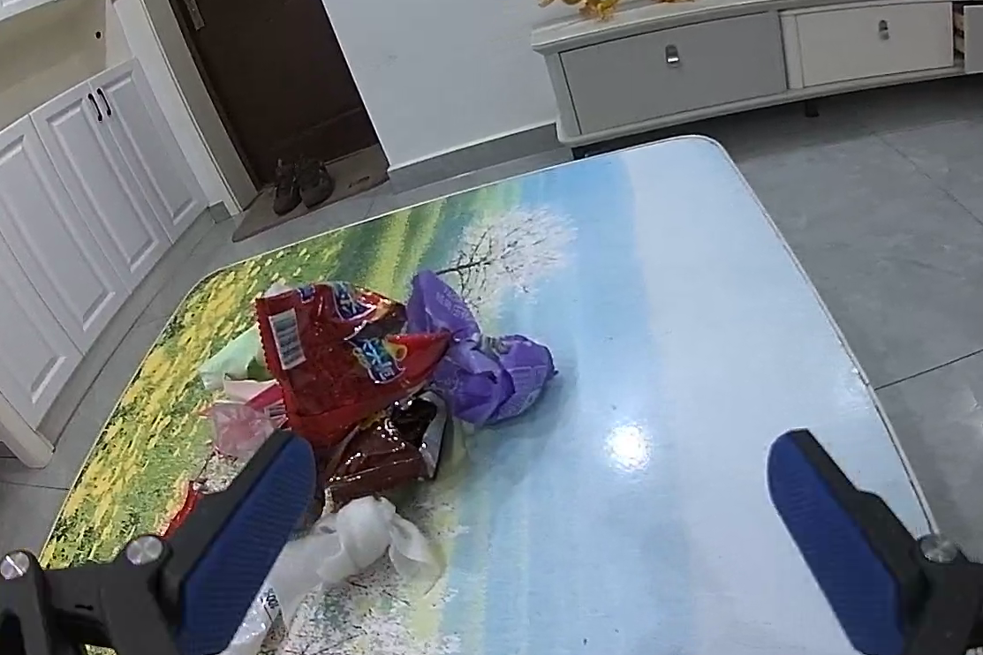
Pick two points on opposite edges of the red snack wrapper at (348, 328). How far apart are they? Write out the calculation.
True size ≈ 6.1 cm
Edge pixels: (331, 282), (380, 410)
Apparent size = sqrt((380 - 331)^2 + (410 - 282)^2) = 137 px
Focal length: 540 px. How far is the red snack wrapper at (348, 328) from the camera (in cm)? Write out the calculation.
Depth = focal length * true size / apparent size = 540 * 6.1 / 137 = 24.0 cm
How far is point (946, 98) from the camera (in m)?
1.313
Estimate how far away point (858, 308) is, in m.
0.829
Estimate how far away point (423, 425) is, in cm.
25.4
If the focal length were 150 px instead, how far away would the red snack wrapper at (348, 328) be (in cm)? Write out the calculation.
Depth = focal length * true size / apparent size = 150 * 6.1 / 137 = 6.7 cm
